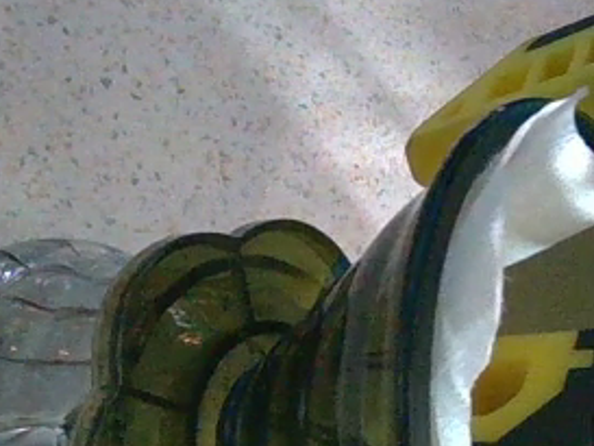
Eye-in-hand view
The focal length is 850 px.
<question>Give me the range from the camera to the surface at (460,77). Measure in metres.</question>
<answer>0.458 m</answer>
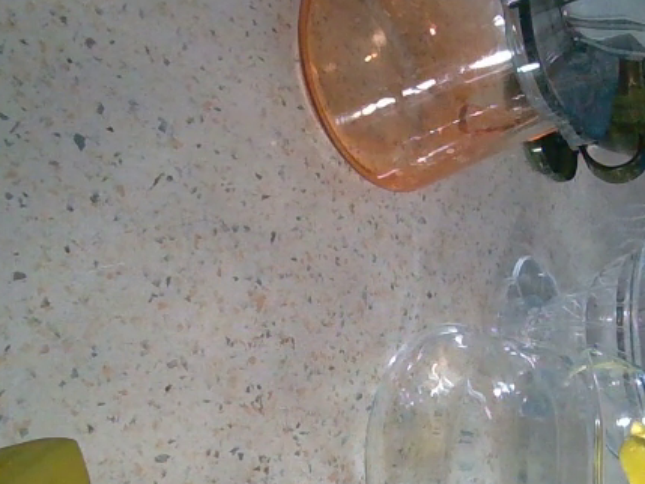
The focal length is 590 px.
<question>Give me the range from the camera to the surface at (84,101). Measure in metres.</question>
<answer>0.167 m</answer>
